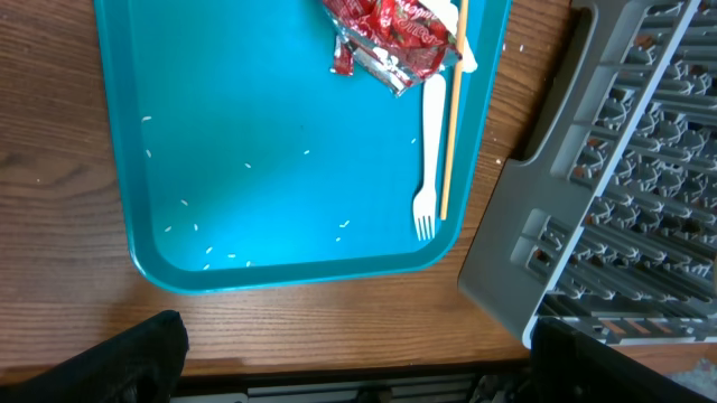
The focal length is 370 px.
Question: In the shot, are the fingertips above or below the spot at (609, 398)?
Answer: above

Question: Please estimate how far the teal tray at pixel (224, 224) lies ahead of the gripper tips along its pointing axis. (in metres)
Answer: about 0.196 metres

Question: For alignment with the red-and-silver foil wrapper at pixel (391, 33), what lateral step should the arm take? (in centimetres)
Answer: 2.2 centimetres to the right

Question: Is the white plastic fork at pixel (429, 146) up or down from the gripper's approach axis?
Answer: down

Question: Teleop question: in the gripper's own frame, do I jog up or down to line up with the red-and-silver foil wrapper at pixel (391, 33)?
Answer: up

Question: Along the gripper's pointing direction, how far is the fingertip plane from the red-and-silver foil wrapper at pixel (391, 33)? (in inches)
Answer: about 7.9 inches

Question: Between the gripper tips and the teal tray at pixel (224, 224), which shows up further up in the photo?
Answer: the teal tray at pixel (224, 224)

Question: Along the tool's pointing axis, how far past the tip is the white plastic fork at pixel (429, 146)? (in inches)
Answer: about 10.1 inches

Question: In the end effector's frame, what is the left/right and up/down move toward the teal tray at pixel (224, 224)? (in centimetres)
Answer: 11.4 centimetres to the left; 7.9 centimetres down

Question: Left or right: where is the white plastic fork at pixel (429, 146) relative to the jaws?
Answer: right

